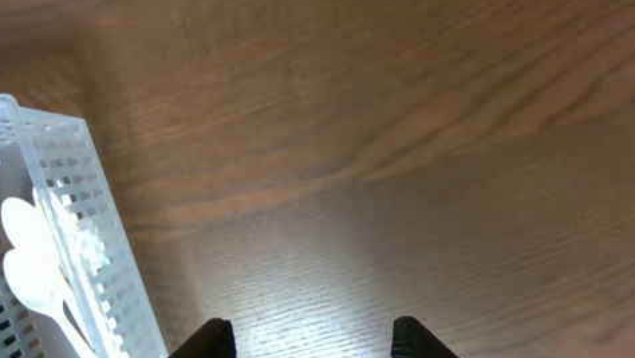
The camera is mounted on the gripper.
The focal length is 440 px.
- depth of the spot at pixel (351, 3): 33.3 cm.
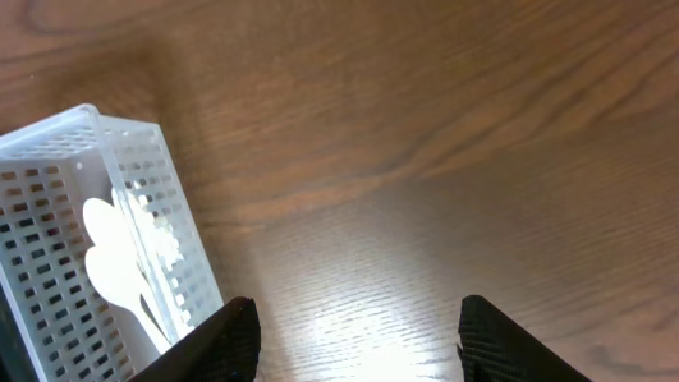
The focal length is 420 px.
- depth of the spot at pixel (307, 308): 37.7 cm.
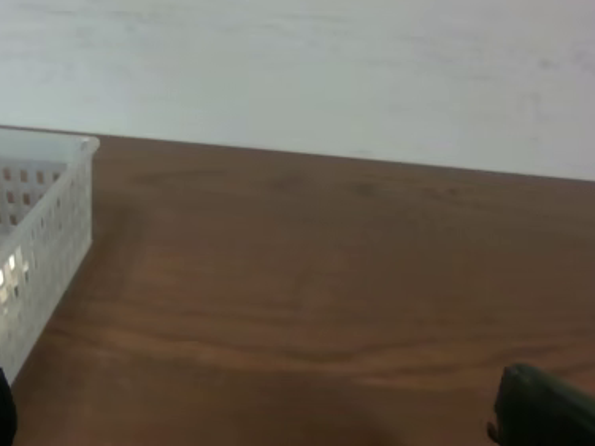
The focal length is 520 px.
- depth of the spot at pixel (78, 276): 37.3 cm.
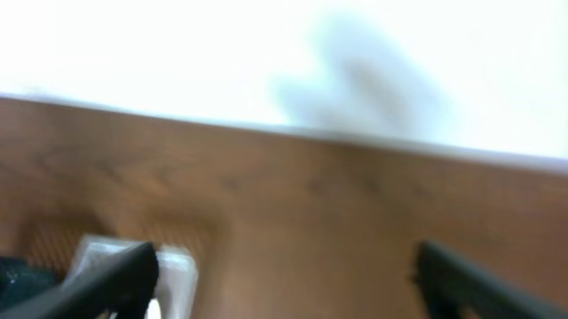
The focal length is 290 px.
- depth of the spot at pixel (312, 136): 49.8 cm.
